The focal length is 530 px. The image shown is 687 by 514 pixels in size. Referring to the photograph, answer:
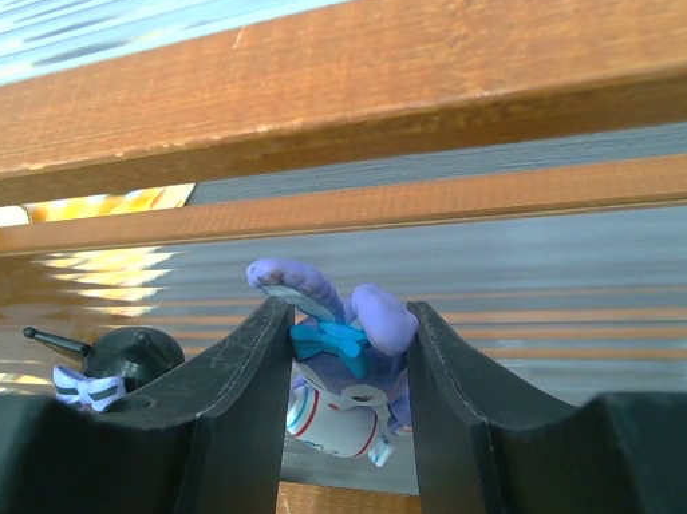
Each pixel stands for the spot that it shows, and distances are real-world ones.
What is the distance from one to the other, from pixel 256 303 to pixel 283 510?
88mm

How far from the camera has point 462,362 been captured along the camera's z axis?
0.314 feet

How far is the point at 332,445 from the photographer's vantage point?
152mm

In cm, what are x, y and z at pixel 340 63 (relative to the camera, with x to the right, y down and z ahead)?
(0.0, -2.3, 6.2)

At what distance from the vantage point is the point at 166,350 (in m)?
0.176

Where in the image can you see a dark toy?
(122, 360)

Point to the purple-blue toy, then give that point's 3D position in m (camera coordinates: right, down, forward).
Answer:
(336,378), at (-0.002, 0.032, 0.137)

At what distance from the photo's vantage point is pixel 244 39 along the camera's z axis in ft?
0.232

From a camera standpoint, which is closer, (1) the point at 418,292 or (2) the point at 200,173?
(2) the point at 200,173

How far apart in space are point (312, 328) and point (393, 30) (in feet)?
0.270

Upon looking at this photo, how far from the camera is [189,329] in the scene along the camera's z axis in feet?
0.779

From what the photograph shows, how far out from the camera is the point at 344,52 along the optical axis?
0.062 metres

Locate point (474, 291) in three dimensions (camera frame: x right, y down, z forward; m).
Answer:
(0.053, 0.014, 0.209)

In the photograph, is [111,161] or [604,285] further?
[604,285]

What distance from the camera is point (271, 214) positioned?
24.7cm

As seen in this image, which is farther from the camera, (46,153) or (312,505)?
(312,505)

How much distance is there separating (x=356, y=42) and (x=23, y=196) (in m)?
0.059

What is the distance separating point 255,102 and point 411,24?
21mm

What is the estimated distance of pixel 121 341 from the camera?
0.178m
